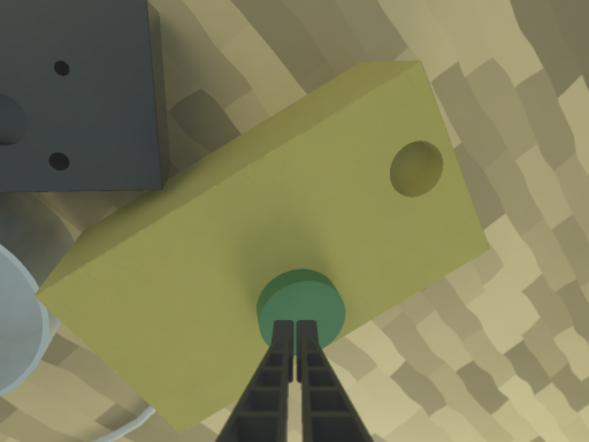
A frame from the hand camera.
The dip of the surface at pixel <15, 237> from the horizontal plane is 89 deg.
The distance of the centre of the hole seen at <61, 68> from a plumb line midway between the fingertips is 12.6 cm.
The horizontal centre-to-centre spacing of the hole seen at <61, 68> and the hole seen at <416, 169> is 15.0 cm.
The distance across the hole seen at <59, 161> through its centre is 0.8 cm.
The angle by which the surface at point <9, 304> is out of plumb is 90 deg.
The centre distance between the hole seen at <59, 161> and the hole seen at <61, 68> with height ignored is 3.8 cm.
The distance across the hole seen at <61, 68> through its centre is 0.6 cm.
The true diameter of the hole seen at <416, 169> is 2.5 cm.
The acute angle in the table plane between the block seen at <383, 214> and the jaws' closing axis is 29 deg.
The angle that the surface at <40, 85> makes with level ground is 0 deg.
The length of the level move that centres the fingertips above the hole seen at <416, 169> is 8.1 cm.
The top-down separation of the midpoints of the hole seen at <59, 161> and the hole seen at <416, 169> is 15.2 cm.
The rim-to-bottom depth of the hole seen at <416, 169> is 1.3 cm.
